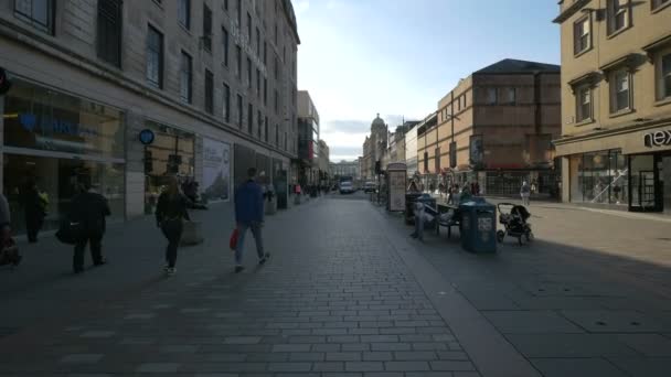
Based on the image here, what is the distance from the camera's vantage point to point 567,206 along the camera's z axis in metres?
27.8

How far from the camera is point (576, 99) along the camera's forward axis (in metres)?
26.9

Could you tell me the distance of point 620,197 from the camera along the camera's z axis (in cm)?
2295

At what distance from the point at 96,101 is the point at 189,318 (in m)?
12.1

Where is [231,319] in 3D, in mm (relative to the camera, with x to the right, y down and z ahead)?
(-1193, 1496, 5363)

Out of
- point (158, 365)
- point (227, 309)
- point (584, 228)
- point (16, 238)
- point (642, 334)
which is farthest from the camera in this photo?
point (584, 228)

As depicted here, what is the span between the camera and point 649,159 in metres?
21.3

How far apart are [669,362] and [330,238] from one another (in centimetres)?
959

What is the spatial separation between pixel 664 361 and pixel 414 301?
2.77 metres

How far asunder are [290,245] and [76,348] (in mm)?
7449

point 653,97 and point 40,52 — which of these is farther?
point 653,97

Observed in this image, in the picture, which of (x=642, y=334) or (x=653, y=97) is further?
(x=653, y=97)

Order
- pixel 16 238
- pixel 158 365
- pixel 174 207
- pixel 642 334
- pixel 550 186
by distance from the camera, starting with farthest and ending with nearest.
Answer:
pixel 550 186, pixel 16 238, pixel 174 207, pixel 642 334, pixel 158 365

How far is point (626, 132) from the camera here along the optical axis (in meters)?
21.7

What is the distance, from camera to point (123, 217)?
16.9 meters

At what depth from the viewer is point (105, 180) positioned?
15883 millimetres

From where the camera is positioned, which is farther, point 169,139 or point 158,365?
point 169,139

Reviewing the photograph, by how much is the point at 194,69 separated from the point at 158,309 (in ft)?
67.1

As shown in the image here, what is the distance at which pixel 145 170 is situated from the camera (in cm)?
1873

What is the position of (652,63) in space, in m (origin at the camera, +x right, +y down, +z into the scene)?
(13.56, -5.35, 20.03)

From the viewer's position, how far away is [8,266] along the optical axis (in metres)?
8.31

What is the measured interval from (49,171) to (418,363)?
12570mm

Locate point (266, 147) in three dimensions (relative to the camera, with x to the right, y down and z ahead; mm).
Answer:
(-6424, -3855, 43656)
